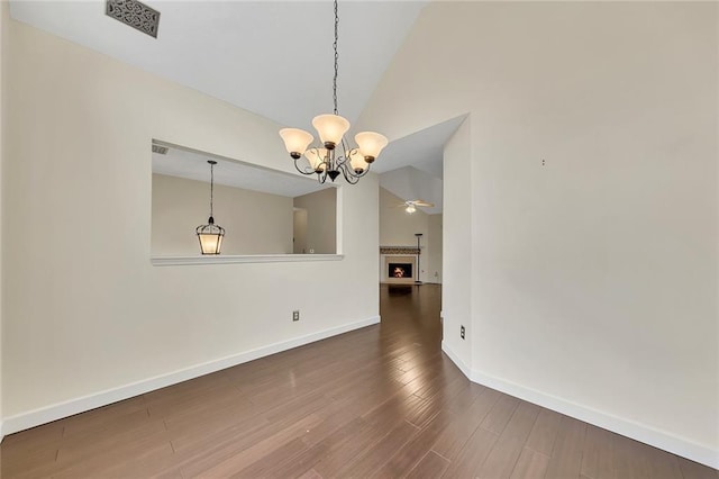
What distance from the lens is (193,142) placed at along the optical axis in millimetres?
2400

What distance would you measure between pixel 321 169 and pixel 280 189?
13.1ft

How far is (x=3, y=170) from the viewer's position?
1602 millimetres

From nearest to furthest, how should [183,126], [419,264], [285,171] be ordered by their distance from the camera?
[183,126] → [285,171] → [419,264]

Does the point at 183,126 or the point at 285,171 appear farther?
the point at 285,171

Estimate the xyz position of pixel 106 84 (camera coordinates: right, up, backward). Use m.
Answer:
(-1.95, 1.19, -1.98)

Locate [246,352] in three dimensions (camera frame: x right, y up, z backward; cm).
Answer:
(-120, -120, -274)

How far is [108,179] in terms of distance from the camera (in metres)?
1.99

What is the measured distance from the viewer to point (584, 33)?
1.79m

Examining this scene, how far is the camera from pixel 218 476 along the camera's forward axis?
1348mm

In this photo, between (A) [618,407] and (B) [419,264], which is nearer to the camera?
(A) [618,407]

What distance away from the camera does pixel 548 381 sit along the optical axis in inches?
77.3

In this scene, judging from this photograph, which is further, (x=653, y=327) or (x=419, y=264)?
(x=419, y=264)

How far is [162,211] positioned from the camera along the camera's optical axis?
15.4 feet

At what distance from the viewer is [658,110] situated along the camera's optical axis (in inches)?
61.4

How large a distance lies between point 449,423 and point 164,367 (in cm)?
237

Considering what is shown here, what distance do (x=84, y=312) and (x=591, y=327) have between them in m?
3.64

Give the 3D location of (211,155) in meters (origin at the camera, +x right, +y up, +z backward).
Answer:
(-1.46, 0.83, -2.55)

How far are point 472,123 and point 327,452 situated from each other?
2.77 meters

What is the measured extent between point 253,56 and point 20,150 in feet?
5.94

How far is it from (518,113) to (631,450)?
239 centimetres

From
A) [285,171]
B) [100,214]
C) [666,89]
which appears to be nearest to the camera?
[666,89]

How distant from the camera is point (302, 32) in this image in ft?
7.90
